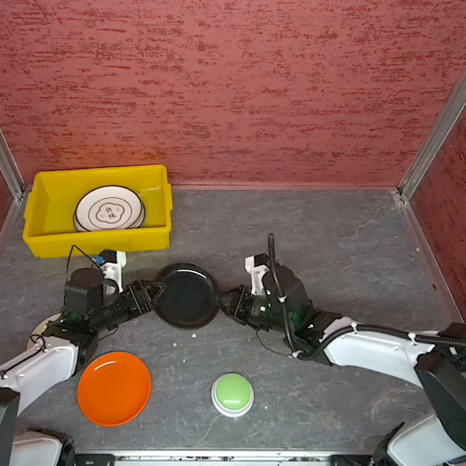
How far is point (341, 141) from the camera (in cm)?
115.4
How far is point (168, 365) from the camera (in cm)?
89.6
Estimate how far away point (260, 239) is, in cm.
113.2
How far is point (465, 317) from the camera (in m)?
1.026
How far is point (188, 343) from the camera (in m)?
0.930
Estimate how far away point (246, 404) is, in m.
0.819
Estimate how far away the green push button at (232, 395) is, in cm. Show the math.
Edge pixels: (209, 395), (254, 395)
Physical span ~ 9.1 cm
Span in pixels = 254 - 209 = 45 px
Focal length ~ 410 px
Depth = focal length * physical span / span in pixels = 410 * 9.1 / 45 = 82.9 cm
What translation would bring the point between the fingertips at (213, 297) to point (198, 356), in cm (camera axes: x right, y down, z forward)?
-3.4, 13.9, 3.3
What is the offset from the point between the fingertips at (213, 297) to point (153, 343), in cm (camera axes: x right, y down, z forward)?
-13.4, 11.5, 5.2
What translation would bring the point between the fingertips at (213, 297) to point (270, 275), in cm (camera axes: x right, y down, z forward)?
9.3, -6.6, -15.5
